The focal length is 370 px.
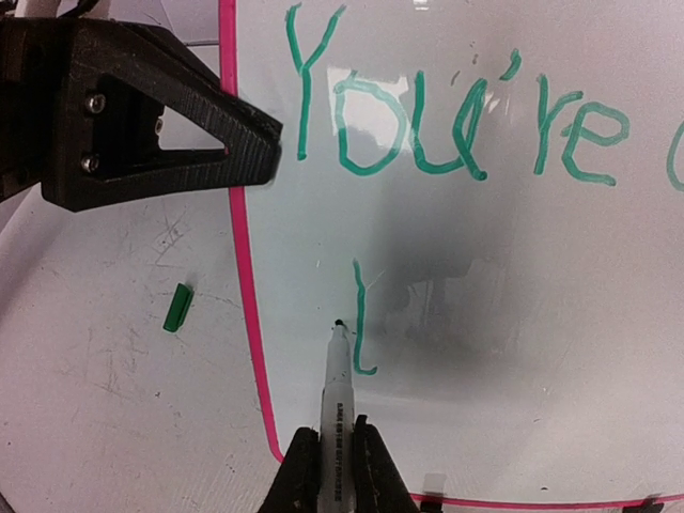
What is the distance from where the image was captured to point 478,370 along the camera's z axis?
0.132 metres

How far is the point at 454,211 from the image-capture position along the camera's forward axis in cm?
10.9

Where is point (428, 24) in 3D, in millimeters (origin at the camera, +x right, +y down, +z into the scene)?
(26, -64, 87)

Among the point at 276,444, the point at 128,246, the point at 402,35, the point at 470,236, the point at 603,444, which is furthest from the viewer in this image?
the point at 128,246

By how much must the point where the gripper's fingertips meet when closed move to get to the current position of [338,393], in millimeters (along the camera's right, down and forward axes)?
(-1, -11, 8)

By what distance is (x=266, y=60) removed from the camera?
0.103 meters

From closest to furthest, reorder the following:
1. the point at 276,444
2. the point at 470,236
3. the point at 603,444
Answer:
the point at 470,236, the point at 603,444, the point at 276,444

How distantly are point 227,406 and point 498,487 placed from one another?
0.634 feet

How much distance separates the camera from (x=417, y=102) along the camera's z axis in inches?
3.84

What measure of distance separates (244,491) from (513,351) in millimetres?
207

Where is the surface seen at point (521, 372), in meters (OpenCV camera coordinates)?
(0.074, 0.046, 0.127)

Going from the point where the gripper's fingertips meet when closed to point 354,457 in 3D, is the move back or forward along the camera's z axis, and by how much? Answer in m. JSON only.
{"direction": "back", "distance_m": 0.018}

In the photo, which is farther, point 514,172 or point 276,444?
point 276,444

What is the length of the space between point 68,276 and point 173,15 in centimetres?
57.7

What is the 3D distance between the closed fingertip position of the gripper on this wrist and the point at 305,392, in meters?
0.072

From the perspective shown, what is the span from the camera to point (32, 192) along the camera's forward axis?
0.441 metres

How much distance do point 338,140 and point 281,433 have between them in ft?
0.510

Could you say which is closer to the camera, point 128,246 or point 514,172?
point 514,172

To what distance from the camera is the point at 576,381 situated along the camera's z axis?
121 mm

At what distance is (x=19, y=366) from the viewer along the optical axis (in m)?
0.291

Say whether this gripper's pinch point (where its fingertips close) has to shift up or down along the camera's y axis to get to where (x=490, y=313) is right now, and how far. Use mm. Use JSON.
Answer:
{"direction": "up", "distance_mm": 31}

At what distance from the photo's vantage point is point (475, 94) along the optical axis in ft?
0.302

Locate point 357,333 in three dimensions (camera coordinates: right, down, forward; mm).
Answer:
(9, 30, 139)

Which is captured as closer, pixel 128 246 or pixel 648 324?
pixel 648 324

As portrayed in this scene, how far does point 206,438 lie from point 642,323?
0.901 feet

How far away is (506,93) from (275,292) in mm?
106

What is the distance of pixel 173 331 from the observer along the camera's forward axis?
286 millimetres
